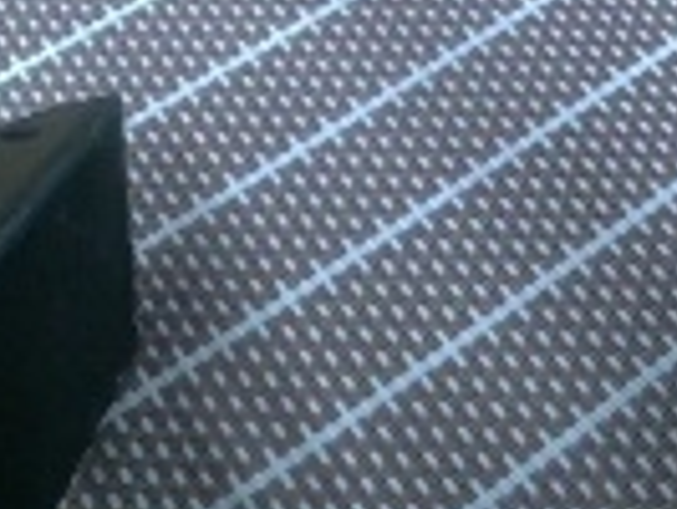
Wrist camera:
what is distance of the placemat seen at [460, 104] to the camera
[1] 16 cm
[2] 11 cm
[3] 23 cm
Answer:
2
Please tell me the depth of the spot at pixel [175, 450] as seen from the camera.
[1] 73 cm
[2] 38 cm
[3] 10 cm
[4] 20 cm
Answer:
3
What's the camera depth reading for the spot at pixel [643, 292]?
[1] 11 cm
[2] 28 cm
[3] 47 cm
[4] 17 cm
Answer:
1
What's farther from the viewpoint: the spot at pixel [83, 358] or the spot at pixel [379, 287]?
[1] the spot at pixel [83, 358]
[2] the spot at pixel [379, 287]
Answer:
2
What's the depth to the spot at pixel [430, 277]?
[1] 11 cm
[2] 6 cm
Answer:
1
how far away is the spot at pixel [2, 475] from the placemat seen at [460, 104]
[1] 6 cm
[2] 3 cm
Answer:
1
Estimate the distance from the camera to the spot at pixel [2, 475].
[1] 7 cm
[2] 5 cm
Answer:
1
Depth to the spot at pixel [99, 394], please.
[1] 33 cm
[2] 17 cm
[3] 9 cm
Answer:
3
